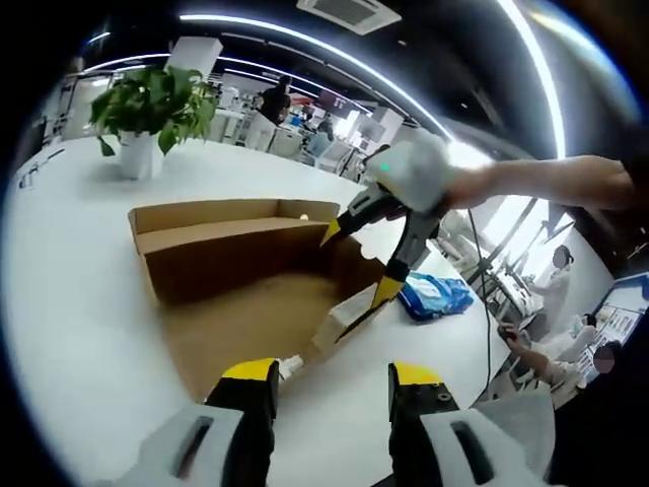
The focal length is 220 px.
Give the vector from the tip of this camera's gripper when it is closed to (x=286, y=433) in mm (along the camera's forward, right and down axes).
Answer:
(32, -44, 115)

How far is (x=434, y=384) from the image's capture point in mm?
78

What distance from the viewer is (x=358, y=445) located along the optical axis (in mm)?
169

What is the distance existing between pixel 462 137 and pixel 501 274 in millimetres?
4447

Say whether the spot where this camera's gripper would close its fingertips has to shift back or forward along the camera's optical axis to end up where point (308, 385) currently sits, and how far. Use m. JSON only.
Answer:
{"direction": "forward", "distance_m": 0.088}

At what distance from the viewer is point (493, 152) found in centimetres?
306.2

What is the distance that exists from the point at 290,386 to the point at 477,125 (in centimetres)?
462.2

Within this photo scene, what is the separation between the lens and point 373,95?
163.65 inches

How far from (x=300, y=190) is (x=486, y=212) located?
13.996 feet

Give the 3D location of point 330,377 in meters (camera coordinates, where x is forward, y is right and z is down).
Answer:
(0.230, -0.004, 0.136)

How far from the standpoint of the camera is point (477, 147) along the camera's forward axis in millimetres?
3377

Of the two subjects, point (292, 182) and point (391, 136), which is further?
point (391, 136)

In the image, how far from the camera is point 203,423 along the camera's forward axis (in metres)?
0.04

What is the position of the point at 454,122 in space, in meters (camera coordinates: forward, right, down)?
(3.121, 2.462, -2.881)

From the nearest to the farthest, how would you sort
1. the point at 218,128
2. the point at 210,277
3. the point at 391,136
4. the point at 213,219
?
the point at 210,277
the point at 213,219
the point at 218,128
the point at 391,136

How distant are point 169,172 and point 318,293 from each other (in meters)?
0.51

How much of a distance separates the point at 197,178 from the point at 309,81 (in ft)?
20.08

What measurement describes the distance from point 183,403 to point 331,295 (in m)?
0.26

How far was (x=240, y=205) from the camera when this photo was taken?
355 mm

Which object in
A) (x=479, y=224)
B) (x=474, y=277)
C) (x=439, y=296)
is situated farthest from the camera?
(x=479, y=224)

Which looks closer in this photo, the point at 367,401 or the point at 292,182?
the point at 367,401

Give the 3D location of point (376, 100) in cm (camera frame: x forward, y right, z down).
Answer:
(446.7, 116.0, -440.6)

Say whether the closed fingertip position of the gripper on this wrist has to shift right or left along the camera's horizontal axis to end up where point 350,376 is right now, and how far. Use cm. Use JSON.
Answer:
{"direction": "right", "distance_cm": 2.3}

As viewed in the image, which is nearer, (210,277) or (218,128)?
(210,277)

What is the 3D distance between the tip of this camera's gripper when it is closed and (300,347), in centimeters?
13.4

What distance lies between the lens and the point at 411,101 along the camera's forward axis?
3267mm

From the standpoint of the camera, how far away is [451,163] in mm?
167
